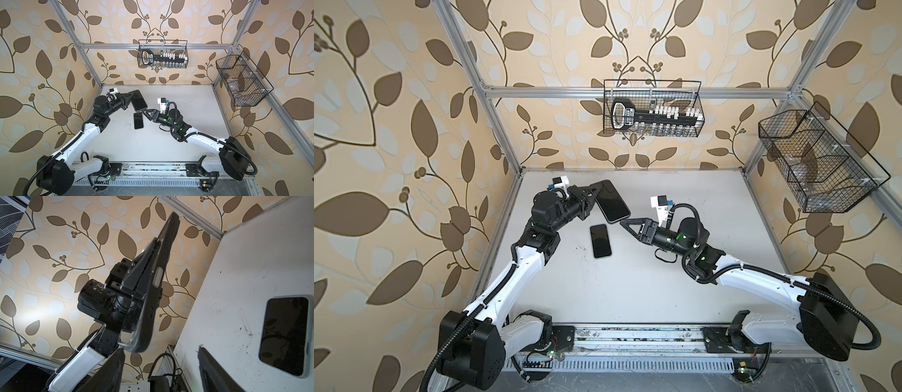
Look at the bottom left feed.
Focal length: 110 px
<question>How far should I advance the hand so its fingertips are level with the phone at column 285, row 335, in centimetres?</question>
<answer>10.4</answer>
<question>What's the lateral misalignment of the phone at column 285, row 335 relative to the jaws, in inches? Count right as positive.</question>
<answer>+10.4</answer>
